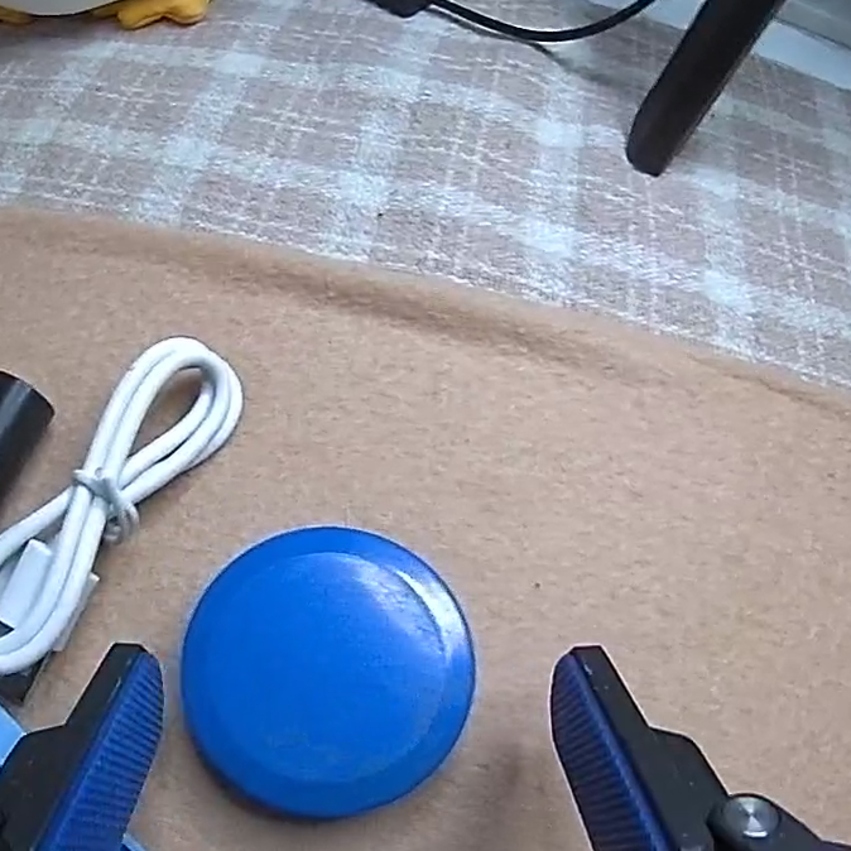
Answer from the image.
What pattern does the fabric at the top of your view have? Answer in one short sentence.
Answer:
It has a plaid pattern of pale crossing bands.
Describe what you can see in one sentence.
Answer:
A round blue object lies on a tan cloth between my gripper's two fingers, with a bundled white cable to the left and a checked fabric beyond.
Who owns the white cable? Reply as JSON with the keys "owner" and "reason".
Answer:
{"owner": null, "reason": "The photo can't show who owns the cable."}
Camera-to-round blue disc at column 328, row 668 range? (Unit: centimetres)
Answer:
12.4 cm
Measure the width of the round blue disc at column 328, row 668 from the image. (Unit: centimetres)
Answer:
4.9 cm
